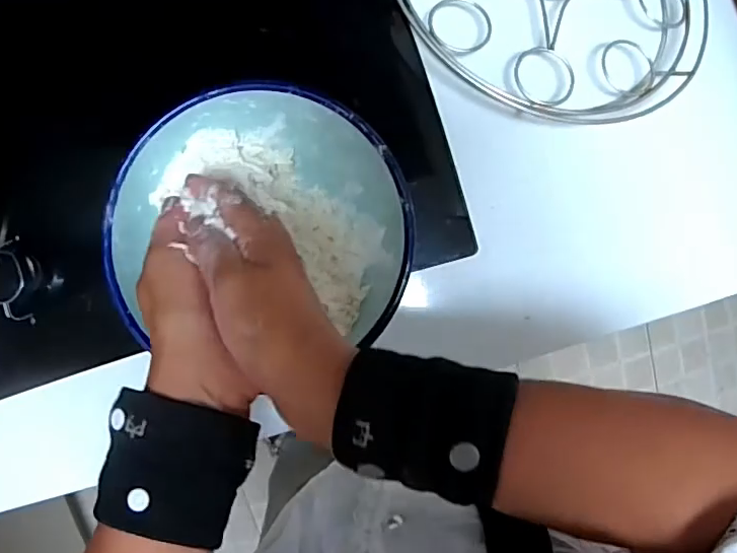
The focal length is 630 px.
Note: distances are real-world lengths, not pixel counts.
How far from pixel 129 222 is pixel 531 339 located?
0.296 metres

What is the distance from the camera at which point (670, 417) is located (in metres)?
0.217

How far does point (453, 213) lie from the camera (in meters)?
0.442

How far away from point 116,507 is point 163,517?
0.068 feet

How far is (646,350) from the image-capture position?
1280 mm

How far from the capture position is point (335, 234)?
0.401m

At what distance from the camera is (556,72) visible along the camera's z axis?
454 millimetres

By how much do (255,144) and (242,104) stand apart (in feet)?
0.112

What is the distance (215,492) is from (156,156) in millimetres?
214

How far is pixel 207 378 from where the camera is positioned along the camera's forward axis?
0.845ft

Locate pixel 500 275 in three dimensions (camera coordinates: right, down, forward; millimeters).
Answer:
(97, -2, 452)

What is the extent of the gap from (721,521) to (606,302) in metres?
0.283

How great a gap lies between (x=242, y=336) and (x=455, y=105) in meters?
0.270

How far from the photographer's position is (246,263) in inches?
10.42

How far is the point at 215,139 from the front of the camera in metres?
0.381

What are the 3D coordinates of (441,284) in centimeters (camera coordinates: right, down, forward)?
(5.2, 0.5, 44.4)

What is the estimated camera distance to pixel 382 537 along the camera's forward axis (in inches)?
10.74

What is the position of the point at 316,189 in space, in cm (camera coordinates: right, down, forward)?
(-3.4, -5.7, 40.8)
